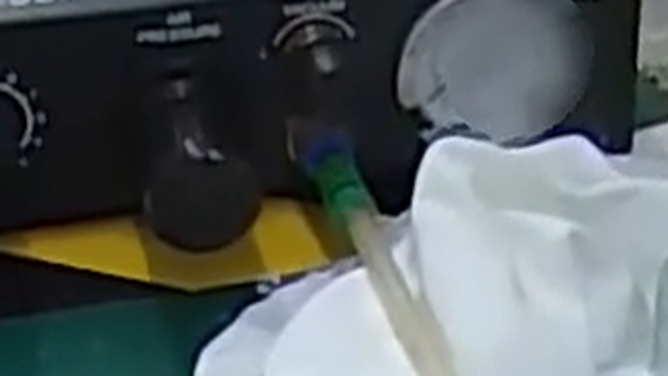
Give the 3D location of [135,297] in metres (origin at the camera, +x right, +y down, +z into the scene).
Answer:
(-0.047, 0.026, 0.389)

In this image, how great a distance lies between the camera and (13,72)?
1.253 feet

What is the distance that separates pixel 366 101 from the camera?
0.407 metres

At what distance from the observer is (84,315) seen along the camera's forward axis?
1.249ft

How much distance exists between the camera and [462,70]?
0.412 metres

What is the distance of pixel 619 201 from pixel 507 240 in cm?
3.7

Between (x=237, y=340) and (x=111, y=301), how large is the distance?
0.044 meters

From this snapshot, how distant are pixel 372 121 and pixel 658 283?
0.087 m

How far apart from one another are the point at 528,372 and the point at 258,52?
11.3 centimetres

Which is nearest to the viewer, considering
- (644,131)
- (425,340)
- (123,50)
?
(425,340)

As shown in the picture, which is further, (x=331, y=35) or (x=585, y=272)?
(x=331, y=35)

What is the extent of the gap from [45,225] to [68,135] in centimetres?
2.8

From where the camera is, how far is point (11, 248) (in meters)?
0.405

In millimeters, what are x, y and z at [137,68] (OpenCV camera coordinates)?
(-47, -29, 389)

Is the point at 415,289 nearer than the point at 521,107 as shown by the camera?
Yes

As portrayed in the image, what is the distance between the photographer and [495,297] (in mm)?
340

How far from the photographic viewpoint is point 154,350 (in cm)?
36.3

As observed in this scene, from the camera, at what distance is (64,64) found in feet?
1.262

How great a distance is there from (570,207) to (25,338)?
127mm

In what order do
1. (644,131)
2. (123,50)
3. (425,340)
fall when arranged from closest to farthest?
(425,340) < (123,50) < (644,131)

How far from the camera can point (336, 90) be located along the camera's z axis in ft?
1.293

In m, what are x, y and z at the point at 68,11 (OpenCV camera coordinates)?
(-0.064, -0.042, 0.387)

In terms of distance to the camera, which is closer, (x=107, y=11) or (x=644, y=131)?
(x=107, y=11)
